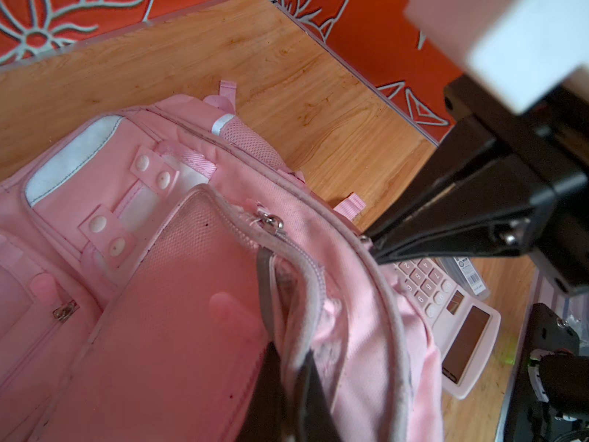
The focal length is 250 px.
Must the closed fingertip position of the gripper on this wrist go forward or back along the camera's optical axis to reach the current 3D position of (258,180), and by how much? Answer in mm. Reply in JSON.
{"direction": "forward", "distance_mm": 66}

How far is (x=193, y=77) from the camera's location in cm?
37.2

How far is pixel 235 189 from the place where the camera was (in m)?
0.169

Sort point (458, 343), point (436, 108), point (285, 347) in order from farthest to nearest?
point (436, 108) → point (458, 343) → point (285, 347)

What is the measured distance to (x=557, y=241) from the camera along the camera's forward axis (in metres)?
0.121

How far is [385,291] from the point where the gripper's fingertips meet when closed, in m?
0.049

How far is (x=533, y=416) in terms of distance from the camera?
31.5cm

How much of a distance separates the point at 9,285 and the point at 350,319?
252 millimetres

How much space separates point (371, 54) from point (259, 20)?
0.792ft

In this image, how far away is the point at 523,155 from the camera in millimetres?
98

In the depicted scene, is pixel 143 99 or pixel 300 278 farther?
pixel 143 99

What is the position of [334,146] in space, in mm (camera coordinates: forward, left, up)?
(397, -63, 113)

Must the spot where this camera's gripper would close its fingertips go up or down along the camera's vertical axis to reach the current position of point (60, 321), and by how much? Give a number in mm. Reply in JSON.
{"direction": "down", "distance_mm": 21}

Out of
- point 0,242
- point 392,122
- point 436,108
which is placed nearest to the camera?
point 0,242

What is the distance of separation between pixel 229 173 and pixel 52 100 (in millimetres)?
306

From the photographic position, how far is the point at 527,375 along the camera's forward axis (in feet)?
1.092

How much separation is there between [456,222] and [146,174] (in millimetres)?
219

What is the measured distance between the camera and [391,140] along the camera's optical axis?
1.444 ft

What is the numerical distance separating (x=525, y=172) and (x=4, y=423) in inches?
12.22

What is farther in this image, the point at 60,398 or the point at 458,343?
the point at 458,343

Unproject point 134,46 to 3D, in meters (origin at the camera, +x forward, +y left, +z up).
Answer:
(0.363, 0.247, 0.250)

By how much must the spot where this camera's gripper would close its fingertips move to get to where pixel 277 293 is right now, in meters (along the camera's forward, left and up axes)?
(0.002, 0.003, 0.022)

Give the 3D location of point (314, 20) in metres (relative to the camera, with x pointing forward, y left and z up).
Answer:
(0.554, -0.045, 0.430)

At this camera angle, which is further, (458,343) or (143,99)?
(143,99)

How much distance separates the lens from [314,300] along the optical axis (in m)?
0.089

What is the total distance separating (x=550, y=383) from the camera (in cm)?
31.4

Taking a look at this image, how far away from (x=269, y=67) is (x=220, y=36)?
0.336 feet
